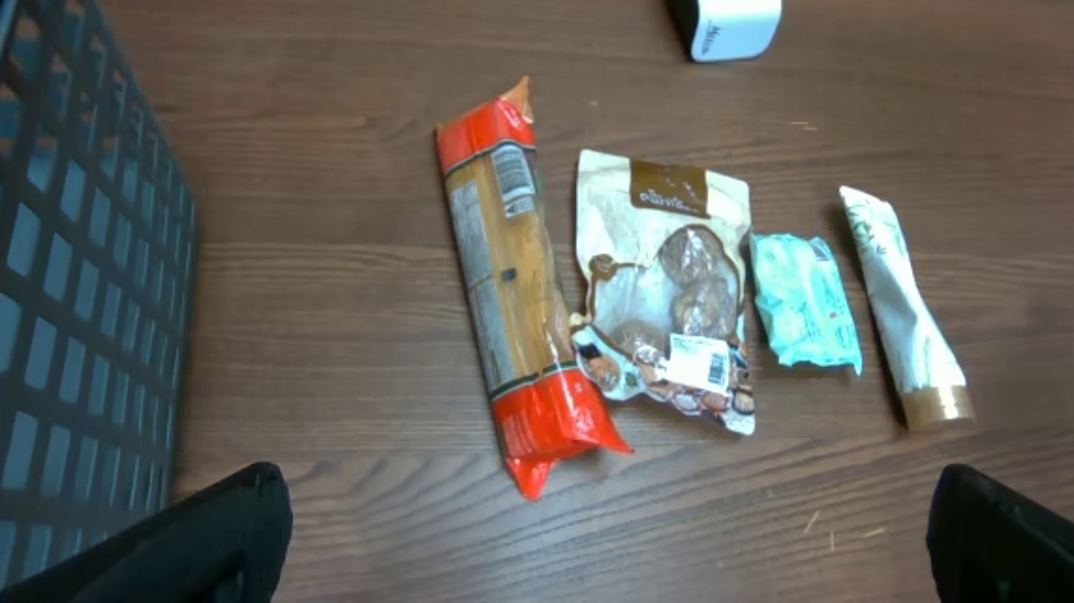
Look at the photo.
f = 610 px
1. From the camera's angle, does the small teal packet at (x=798, y=286) head right if it's pushed at the orange-ended long packet at (x=549, y=404)?
No.
2. Suppose a half-photo thumbnail must exclude the part of the grey plastic basket at (x=94, y=198). Which half, right or left, should it show?
Right.
3. Viewing this photo on a small screen that starts at the top and scrolls down, which of the orange-ended long packet at (x=549, y=404) or the small teal packet at (x=798, y=286) comes into view first?
The small teal packet.
4. Suppose the robot wants the small teal packet at (x=798, y=286) dead centre in its view. Should it rotate the camera right or left?
Right.
